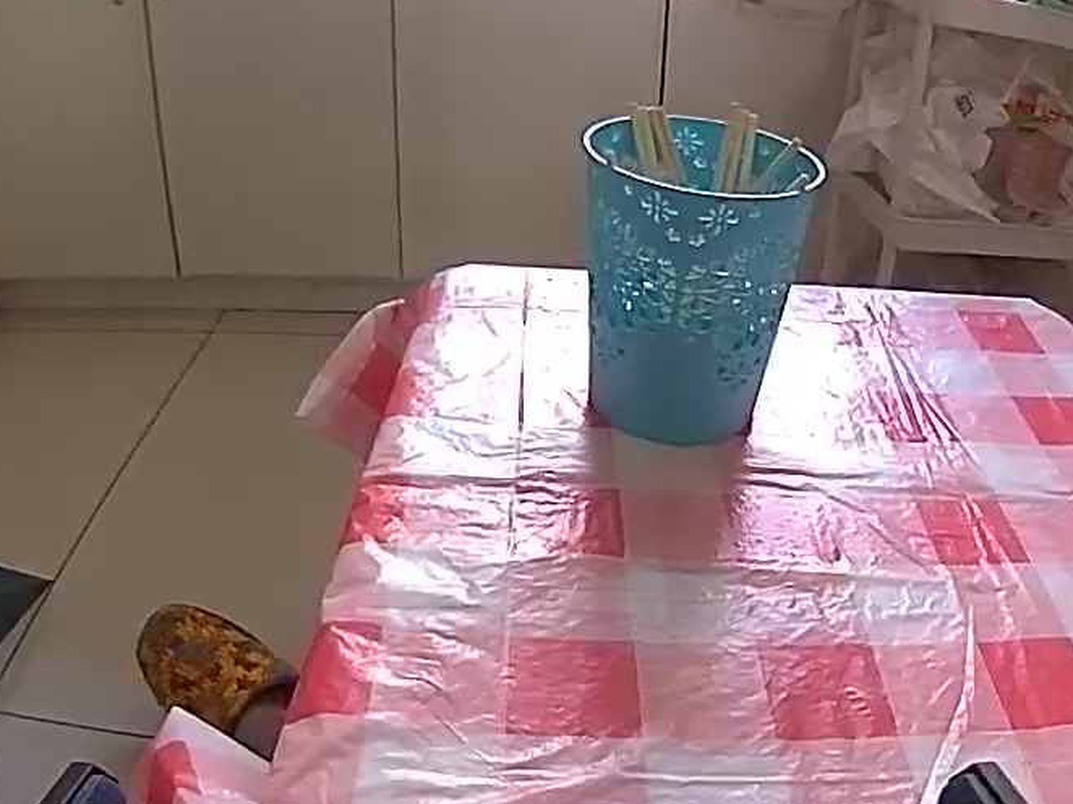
If your gaze crosses the photo side to side and lands on the cart earlier than the slipper, which edge is it heading toward, right or left? left
If the cart were nudged toward the picture's centre line, which way would it travel, right or left? left
Trimming the picture strip by strip from its top, does the slipper survive longer than the cart? yes
